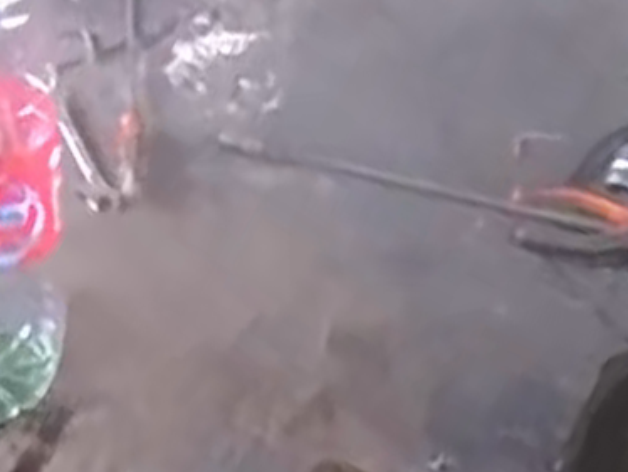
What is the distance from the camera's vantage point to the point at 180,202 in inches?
31.84

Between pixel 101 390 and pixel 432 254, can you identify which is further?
pixel 432 254

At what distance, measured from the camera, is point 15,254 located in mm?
584

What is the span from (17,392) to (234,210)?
0.201 m

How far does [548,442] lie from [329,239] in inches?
7.47

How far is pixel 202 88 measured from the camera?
2.904 feet

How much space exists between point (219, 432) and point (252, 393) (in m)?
0.031

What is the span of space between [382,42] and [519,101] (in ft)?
0.406

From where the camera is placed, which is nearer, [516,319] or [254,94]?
[516,319]

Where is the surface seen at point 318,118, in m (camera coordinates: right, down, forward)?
(0.002, -0.082, 0.888)

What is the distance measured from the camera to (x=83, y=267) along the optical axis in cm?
74.4

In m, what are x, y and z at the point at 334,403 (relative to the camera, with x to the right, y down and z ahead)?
(0.012, 0.094, 0.702)

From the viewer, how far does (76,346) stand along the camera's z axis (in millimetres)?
701

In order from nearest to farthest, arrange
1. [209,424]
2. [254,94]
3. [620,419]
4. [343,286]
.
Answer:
[620,419]
[209,424]
[343,286]
[254,94]

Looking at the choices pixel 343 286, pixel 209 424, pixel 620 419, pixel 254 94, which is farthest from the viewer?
pixel 254 94

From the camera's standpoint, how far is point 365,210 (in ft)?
2.694

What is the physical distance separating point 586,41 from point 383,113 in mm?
177

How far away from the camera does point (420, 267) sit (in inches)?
31.21

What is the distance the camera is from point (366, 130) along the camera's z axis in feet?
2.905

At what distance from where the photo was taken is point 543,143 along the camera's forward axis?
0.883 meters

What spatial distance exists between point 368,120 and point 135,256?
21.9cm

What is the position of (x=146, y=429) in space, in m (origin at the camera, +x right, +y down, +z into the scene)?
(-0.091, 0.105, 0.673)

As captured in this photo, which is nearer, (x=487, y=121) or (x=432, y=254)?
(x=432, y=254)
